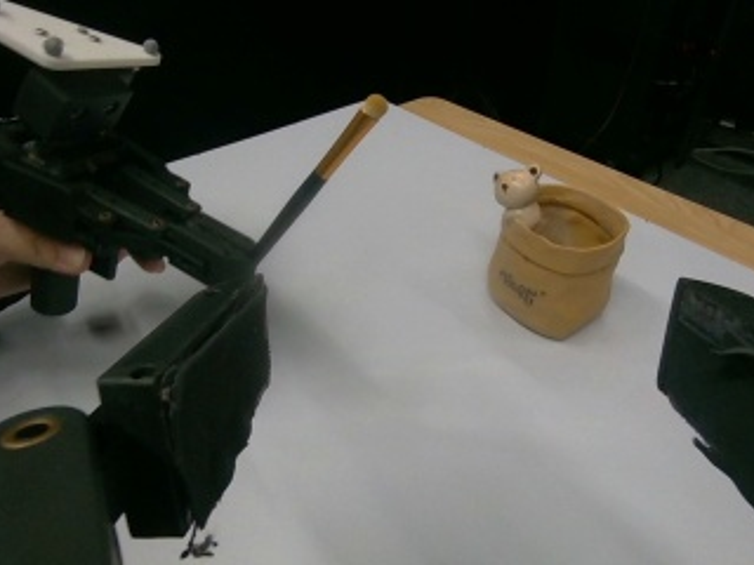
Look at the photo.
**Question:** Please work out how wide the small tan cup is.
**Answer:** 7.3 cm

**Question:** The small tan cup — depth?
**Answer:** 30.4 cm

